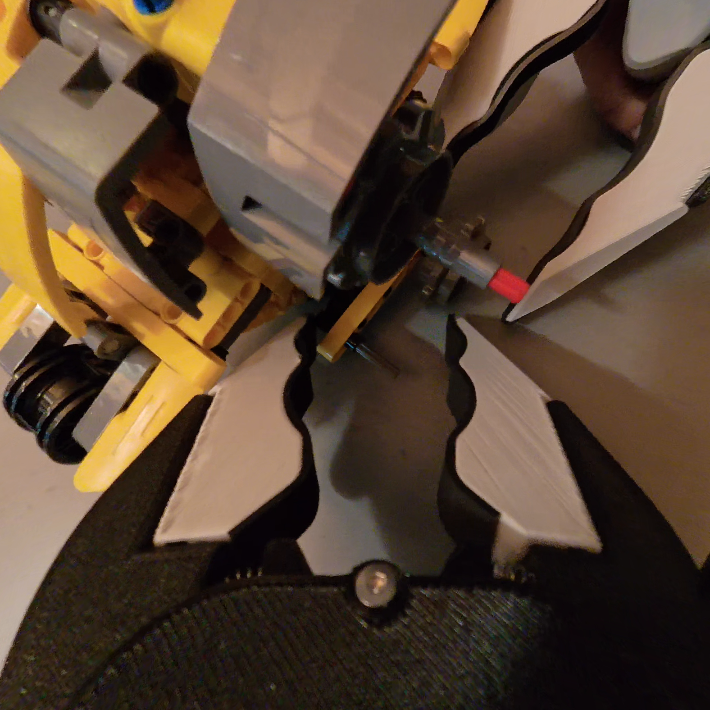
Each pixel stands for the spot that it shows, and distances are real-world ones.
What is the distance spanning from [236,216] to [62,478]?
0.152 meters

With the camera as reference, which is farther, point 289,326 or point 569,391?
point 569,391

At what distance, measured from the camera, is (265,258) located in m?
0.087

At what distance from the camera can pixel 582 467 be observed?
0.233 ft

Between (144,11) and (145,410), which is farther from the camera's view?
(145,410)

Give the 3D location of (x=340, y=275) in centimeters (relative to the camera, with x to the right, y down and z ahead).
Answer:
(-0.3, -1.8, 8.4)

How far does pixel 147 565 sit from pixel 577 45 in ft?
0.580

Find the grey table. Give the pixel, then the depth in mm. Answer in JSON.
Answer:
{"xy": [652, 390], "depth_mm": 143}

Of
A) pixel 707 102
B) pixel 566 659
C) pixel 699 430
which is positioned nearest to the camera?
pixel 566 659

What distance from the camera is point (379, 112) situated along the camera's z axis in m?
0.053

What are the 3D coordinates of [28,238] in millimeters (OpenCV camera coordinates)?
(-62, -22, 75)

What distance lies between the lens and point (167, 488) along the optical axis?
0.238ft

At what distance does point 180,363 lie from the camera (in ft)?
0.334

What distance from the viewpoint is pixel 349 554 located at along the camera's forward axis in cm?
13.9

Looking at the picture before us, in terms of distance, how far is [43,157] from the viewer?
5.8 centimetres

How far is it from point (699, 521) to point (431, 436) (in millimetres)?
105

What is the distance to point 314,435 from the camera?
153 mm

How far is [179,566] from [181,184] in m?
0.077
